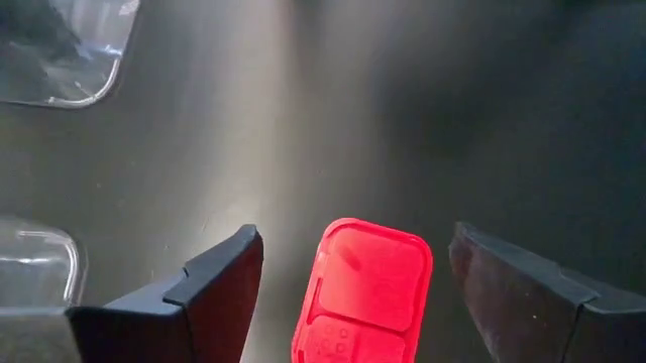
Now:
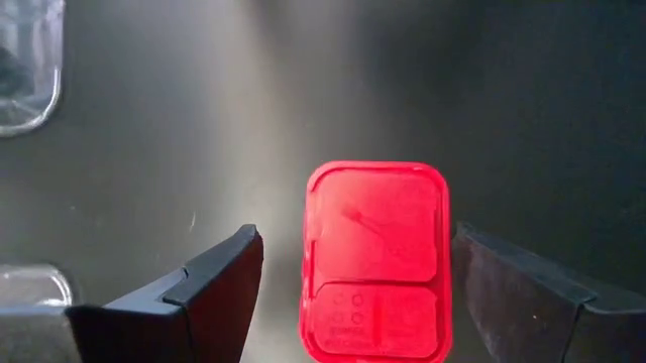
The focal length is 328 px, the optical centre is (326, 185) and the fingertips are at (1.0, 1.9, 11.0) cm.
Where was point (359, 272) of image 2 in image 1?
[350, 312]
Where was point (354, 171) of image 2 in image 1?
[364, 231]
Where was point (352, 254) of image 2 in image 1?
[348, 296]
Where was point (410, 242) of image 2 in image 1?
[395, 297]
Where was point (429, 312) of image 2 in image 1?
[397, 355]
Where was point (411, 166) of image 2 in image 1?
[408, 237]
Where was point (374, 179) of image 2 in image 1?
[378, 242]
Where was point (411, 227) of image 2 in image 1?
[398, 286]
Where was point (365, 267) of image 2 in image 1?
[356, 309]
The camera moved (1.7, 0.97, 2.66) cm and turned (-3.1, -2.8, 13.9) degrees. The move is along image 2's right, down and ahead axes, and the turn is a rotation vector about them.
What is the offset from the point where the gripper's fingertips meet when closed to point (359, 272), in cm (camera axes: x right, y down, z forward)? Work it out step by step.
In image 1: (350, 312)
Lens distortion: small
Without the rotation = (350, 312) rotated by (3.1, 2.8, -13.9) degrees = (393, 282)
Parallax in x = 393 − 359 = 34 px
Pixels from centre = 393 − 326 = 67 px
Depth = (focal length × move right − pixels from centre × move ahead) / parallax = (328 × 1.7 − 67 × 2.66) / 34 = (557.6 − 178.22) / 34 = 379.38 / 34 = 11.2 cm
Right of the camera = (x − centre x) × depth / focal length = (359 − 326) × 11.2 / 328 = 1.1 cm
Down from the camera = (y − centre y) × depth / focal length = (272 − 185) × 11.2 / 328 = 3.0 cm
From the fingertips = (right, down, depth) − fingertips = (1.1, 3.0, 11.2) − (1.0, 1.9, 11.0) = (0.1, 1.1, 0.2) cm
Between the fingers? maybe
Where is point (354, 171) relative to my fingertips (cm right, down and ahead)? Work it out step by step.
In image 1: (364, 231)
Lens distortion: small
Without the rotation = (364, 231) rotated by (3.1, 2.8, -13.9) degrees = (388, 201)
Parallax in x = 388 − 354 = 34 px
Pixels from centre = 388 − 326 = 62 px
Depth = (focal length × move right − pixels from centre × move ahead) / parallax = (328 × 1.7 − 62 × 2.66) / 34 = (557.6 − 164.92) / 34 = 392.68 / 34 = 11.5 cm
Right of the camera = (x − centre x) × depth / focal length = (354 − 326) × 11.5 / 328 = 1.0 cm
Down from the camera = (y − centre y) × depth / focal length = (171 − 185) × 11.5 / 328 = -0.5 cm
From the fingertips = (right, down, depth) − fingertips = (1.0, -0.5, 11.5) − (1.0, 1.9, 11.0) = (0.0, -2.4, 0.5) cm
Between the fingers? no
